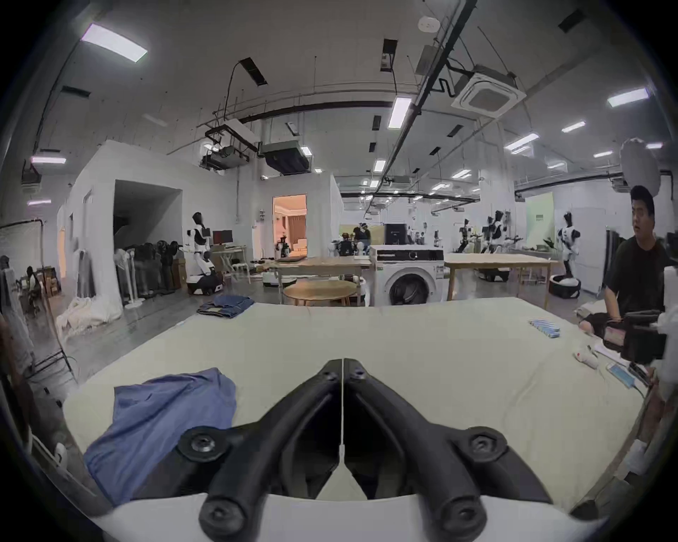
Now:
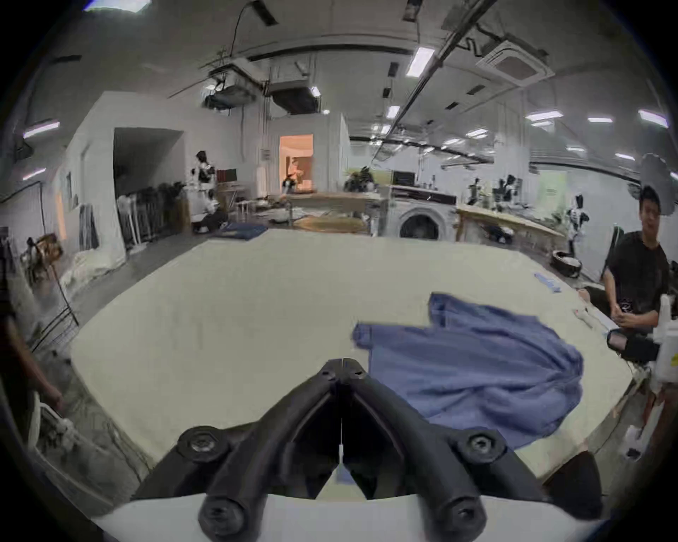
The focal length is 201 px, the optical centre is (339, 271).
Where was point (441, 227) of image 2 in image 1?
[430, 284]
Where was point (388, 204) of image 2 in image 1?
[376, 269]
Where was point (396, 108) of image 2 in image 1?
[383, 161]
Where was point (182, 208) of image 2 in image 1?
[178, 268]
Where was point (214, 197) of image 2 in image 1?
[209, 259]
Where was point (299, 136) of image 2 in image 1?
[292, 196]
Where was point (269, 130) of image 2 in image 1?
[264, 191]
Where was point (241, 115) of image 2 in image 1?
[237, 176]
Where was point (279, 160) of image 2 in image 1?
[274, 221]
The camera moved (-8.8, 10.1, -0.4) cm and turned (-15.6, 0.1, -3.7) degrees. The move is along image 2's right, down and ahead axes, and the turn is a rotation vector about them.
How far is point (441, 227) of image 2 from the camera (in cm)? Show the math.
Match in image 1: (430, 284)
Lens distortion: too large to triangulate
Depth by eye ≈ 152.3 cm
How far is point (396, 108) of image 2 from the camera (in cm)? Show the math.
Match in image 1: (383, 161)
Lens distortion: too large to triangulate
Depth by eye ≈ 510.6 cm
